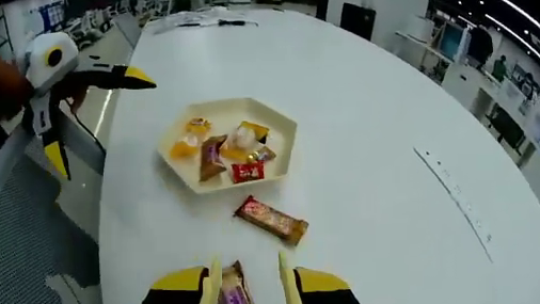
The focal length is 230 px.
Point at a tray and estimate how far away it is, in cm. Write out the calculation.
Location: (226, 113)
Endpoints: (161, 155), (294, 131)
Size in the image = sqrt((294 - 161)**2 + (155 - 131)**2) = 135 px
True size ~ 21.3 cm
Distance from the camera = focal length * true size / size in the image = 230 * 21.3 / 135 = 36.3 cm
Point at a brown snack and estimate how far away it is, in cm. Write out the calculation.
Location: (290, 229)
Endpoints: (242, 205), (302, 235)
Size in the image = sqrt((302 - 242)**2 + (235 - 205)**2) = 67 px
True size ~ 8.1 cm
Distance from the camera = focal length * true size / size in the image = 230 * 8.1 / 67 = 27.8 cm
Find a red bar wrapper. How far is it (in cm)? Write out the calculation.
Location: (248, 172)
Endpoints: (233, 174), (263, 170)
Size in the image = sqrt((263 - 233)**2 + (174 - 170)**2) = 30 px
True size ~ 4.0 cm
Distance from the camera = focal length * true size / size in the image = 230 * 4.0 / 30 = 30.7 cm
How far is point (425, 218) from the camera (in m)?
0.27
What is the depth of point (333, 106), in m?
0.46
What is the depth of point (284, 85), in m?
0.51
